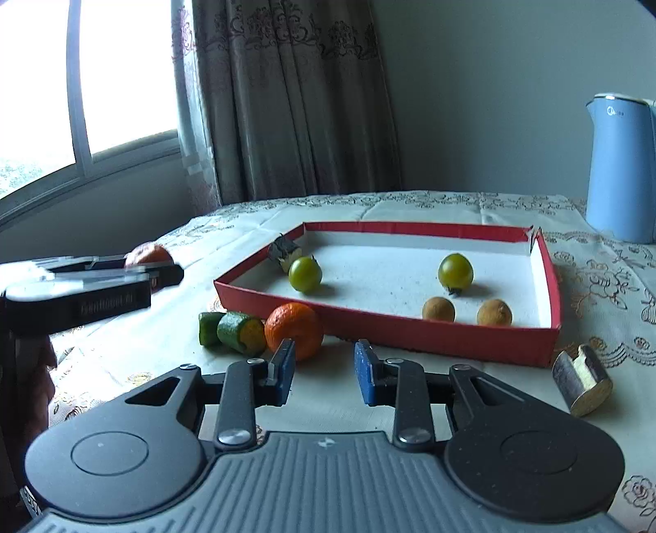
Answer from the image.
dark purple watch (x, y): not in the image
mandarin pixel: (148,253)
